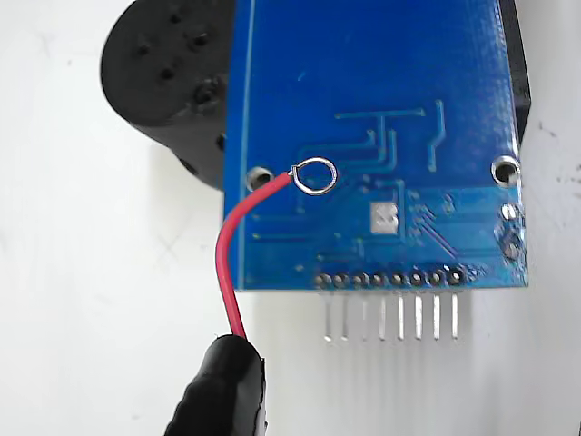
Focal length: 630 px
Distance (the surface at x=48, y=46, the circuit board at x=381, y=92):
226 mm.
the circuit board at x=381, y=92 depth:
183 mm.
depth to the surface at x=121, y=213:
277 mm.
the surface at x=393, y=184 depth (from camera):
175 mm.
the surface at x=237, y=24 z distance from camera:
198 mm.
viewer distance to the surface at x=171, y=261:
265 mm.
